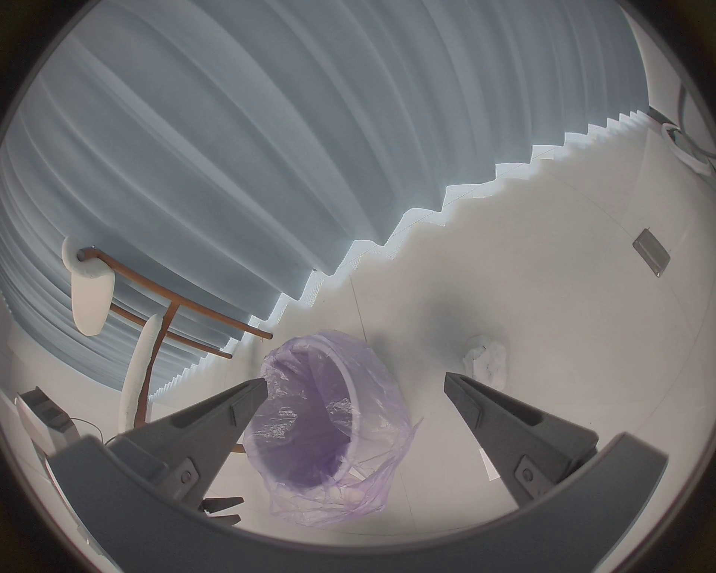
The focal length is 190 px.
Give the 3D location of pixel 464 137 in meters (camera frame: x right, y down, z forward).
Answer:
(0.282, -0.398, 0.393)

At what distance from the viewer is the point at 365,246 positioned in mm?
674

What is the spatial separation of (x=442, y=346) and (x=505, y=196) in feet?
1.548

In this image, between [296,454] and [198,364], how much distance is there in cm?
133.1

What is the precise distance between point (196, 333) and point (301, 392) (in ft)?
2.476

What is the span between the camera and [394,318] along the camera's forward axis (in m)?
0.484

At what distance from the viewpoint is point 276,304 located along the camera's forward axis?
2.582ft

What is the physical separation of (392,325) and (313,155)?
44.9 centimetres

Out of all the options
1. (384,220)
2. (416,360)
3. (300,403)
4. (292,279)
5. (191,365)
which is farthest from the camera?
(191,365)

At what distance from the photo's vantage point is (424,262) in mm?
511

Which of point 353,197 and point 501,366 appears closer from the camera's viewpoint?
point 501,366

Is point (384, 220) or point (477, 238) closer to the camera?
point (477, 238)

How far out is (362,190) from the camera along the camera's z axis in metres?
0.463

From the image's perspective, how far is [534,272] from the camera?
33.5 centimetres

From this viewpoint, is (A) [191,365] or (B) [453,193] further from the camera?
(A) [191,365]

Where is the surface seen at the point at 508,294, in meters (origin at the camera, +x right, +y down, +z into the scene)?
(0.325, 0.017, 0.354)

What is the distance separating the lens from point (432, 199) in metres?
0.525

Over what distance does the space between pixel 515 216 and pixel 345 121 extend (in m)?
0.495

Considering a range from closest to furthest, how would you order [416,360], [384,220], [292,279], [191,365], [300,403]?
[300,403] → [416,360] → [384,220] → [292,279] → [191,365]

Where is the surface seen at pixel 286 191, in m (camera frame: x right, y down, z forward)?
(-0.188, -0.252, 0.460)

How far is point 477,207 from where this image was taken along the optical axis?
49.2 centimetres

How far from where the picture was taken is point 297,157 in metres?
0.421

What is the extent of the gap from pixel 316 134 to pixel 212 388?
3.967 ft
